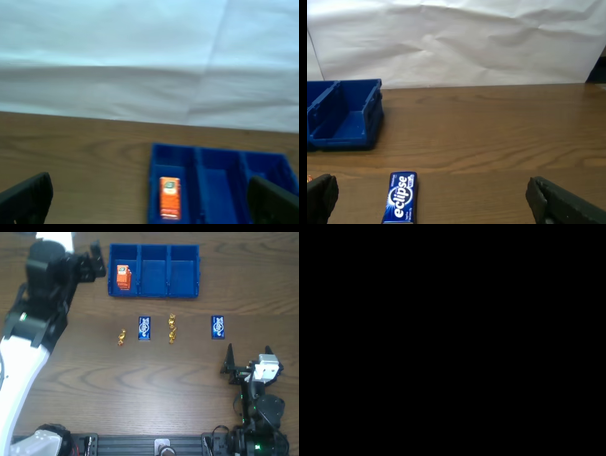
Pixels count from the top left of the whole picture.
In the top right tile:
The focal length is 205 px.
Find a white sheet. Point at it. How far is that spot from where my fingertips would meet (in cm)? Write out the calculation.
Where the fingertips would meet: pixel (434, 176), depth: about 9.9 cm
White sheet: pixel (448, 37), depth: about 55.4 cm
Forward = object depth - fingertip depth = 55.4 - 9.9 = 45.5 cm
Right of the fingertips: about 3.8 cm
Down from the fingertips: about -23.9 cm
Straight-line distance = sqrt(forward^2 + right^2 + down^2) = sqrt(45.5^2 + 3.8^2 + (-23.9)^2) = 51.5 cm
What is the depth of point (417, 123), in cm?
45.4
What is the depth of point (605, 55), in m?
0.702
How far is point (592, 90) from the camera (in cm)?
60.1
